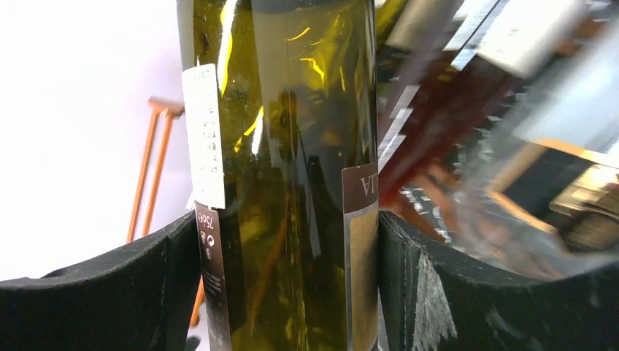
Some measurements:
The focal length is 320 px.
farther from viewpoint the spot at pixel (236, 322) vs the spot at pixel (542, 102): the spot at pixel (542, 102)
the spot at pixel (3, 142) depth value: 65.4 centimetres
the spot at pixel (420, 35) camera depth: 21.2 centimetres
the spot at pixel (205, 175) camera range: 10.4 centimetres
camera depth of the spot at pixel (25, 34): 49.4 centimetres
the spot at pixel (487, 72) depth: 18.8 centimetres
